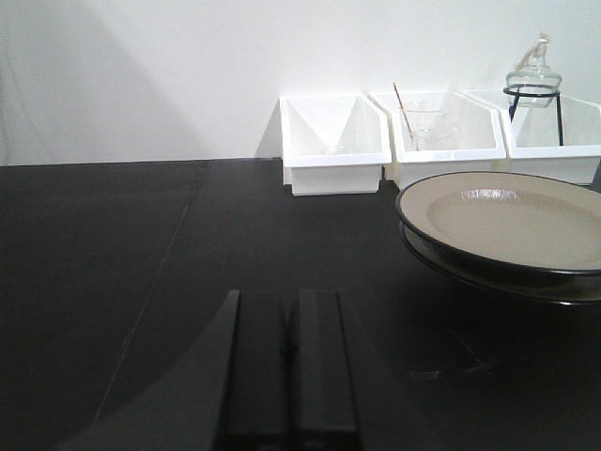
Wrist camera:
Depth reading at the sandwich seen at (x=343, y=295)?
No sandwich in view
what depth is the top plate seen at (x=511, y=218) at
~48 centimeters
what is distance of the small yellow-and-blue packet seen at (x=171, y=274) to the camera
No small yellow-and-blue packet visible
